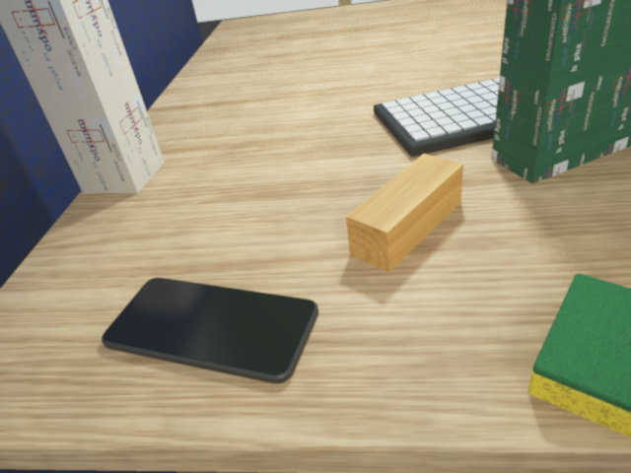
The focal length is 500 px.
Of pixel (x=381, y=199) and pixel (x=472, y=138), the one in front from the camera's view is pixel (x=381, y=199).
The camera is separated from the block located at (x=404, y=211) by four hundred two millimetres.
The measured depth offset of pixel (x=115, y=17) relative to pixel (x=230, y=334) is four hundred fifty millimetres.
